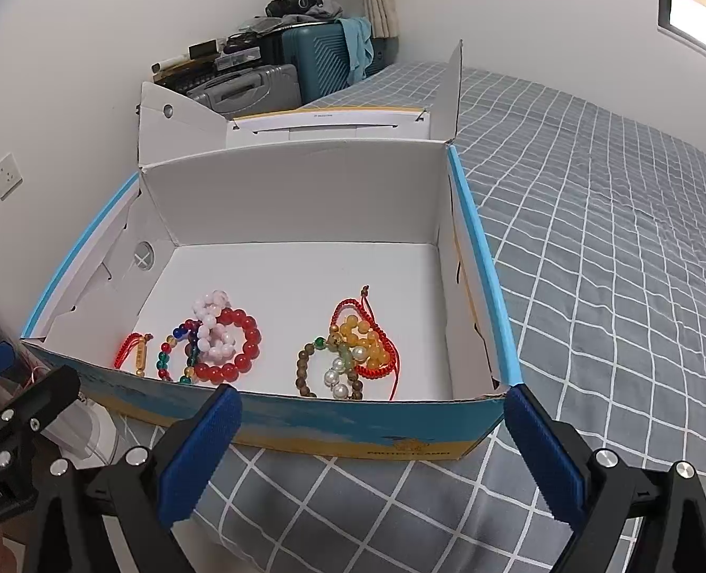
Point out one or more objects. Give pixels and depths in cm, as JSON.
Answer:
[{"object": "bed", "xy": [632, 271], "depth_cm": 30.4}]

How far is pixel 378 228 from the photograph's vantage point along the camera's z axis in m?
0.337

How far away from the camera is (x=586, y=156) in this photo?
0.564 meters

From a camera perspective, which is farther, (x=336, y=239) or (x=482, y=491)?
(x=336, y=239)

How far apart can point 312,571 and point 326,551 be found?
0.019 metres

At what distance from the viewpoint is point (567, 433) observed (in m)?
0.070

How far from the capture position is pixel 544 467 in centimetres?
7.0

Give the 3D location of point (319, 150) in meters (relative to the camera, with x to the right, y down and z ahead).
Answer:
(-0.032, -0.124, 0.279)

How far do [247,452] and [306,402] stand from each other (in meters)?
0.127

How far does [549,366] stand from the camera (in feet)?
0.758

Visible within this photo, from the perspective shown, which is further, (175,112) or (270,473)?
(175,112)

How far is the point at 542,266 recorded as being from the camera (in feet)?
1.031

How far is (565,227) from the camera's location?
369mm

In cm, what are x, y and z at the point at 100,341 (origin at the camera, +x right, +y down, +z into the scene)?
(-25.2, 5.1, 24.9)

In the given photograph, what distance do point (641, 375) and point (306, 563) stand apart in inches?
12.60

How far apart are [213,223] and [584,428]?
16.63 inches

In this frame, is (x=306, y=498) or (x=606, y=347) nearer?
(x=306, y=498)

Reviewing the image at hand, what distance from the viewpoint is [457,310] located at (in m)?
0.230
